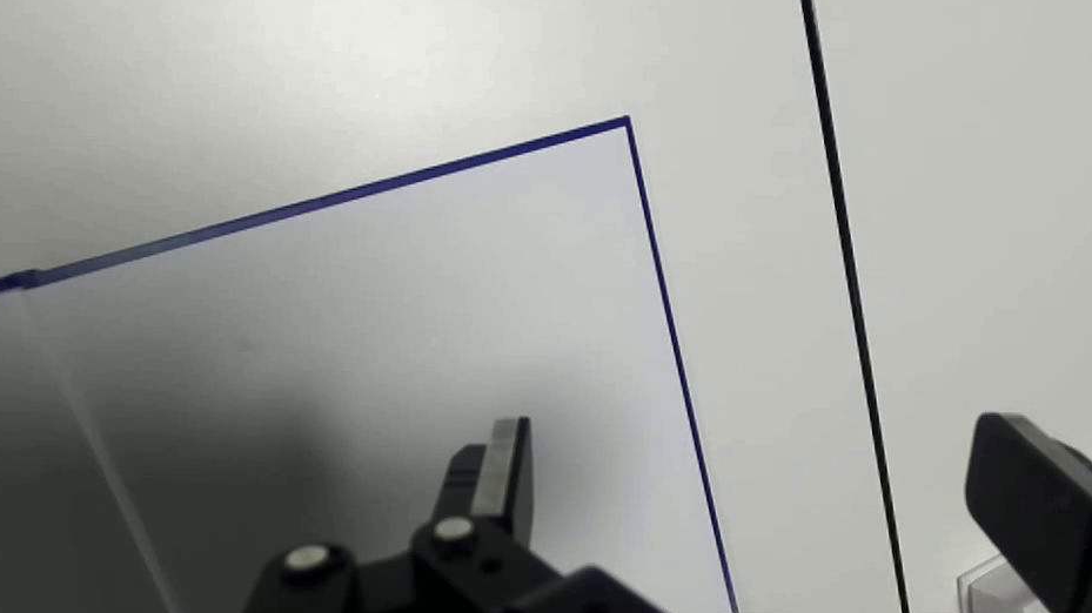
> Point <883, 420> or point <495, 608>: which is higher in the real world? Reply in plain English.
It's point <495, 608>.
